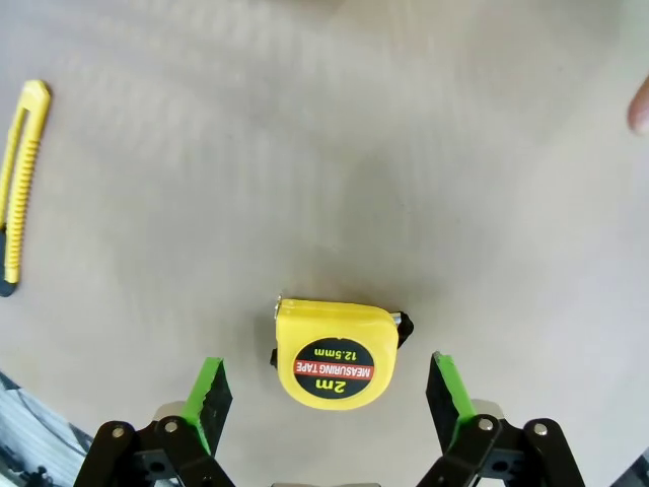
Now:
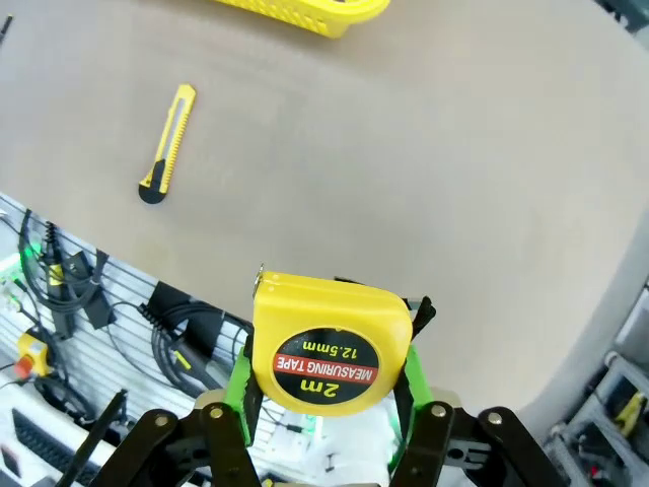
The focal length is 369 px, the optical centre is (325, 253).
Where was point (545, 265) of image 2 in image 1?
[622, 412]
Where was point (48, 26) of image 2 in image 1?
out of view
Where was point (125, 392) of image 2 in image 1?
[43, 472]
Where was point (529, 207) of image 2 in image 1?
[634, 342]
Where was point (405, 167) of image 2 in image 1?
[468, 285]
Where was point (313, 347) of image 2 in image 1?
moved
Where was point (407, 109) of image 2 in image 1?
[494, 161]
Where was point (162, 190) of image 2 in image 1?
[9, 278]
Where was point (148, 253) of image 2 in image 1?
[16, 361]
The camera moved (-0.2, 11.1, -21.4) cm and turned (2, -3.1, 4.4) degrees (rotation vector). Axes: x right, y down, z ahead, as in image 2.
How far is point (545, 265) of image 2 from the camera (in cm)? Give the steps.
Same point in image 1: (622, 412)
Lens distortion: too large to triangulate
Depth: about 41.9 cm
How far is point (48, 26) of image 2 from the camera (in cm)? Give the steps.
Same point in image 1: out of view, so can't triangulate
Depth: about 34.2 cm
